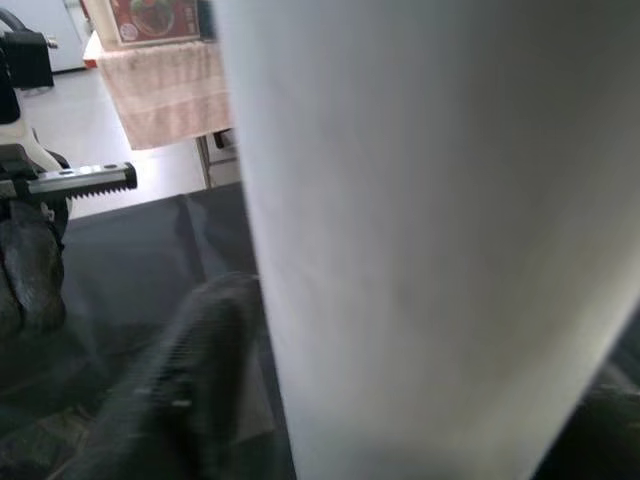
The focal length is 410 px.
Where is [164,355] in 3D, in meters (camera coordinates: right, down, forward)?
(-0.025, 0.019, 0.064)

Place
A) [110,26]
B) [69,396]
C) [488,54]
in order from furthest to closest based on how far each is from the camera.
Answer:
[110,26]
[69,396]
[488,54]

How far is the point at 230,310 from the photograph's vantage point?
76 millimetres

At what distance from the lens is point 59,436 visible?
217 millimetres

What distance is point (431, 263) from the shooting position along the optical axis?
4.9cm

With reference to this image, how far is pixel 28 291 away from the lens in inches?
5.24

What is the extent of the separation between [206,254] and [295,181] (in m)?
0.278

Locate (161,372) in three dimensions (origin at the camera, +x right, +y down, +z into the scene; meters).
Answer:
(-0.024, 0.021, 0.061)

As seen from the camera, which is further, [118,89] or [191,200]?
[118,89]

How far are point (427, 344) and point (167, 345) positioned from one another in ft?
0.135

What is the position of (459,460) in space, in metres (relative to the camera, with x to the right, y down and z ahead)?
(0.021, 0.033, 0.060)

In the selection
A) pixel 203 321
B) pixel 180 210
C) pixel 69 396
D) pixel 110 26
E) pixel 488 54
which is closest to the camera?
pixel 488 54

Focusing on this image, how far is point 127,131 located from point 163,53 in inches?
6.28

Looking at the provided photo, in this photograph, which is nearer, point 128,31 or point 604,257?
point 604,257

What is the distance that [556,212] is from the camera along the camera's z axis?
0.044 meters

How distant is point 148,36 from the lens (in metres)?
0.707

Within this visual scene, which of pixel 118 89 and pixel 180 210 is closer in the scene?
pixel 180 210

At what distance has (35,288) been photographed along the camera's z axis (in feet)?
0.438

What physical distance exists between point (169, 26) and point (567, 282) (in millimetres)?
816

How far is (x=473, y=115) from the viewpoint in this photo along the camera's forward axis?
4.2cm

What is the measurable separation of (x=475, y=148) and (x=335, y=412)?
0.043m

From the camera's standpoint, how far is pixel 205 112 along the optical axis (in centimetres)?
80.6

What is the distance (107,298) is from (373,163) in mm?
292
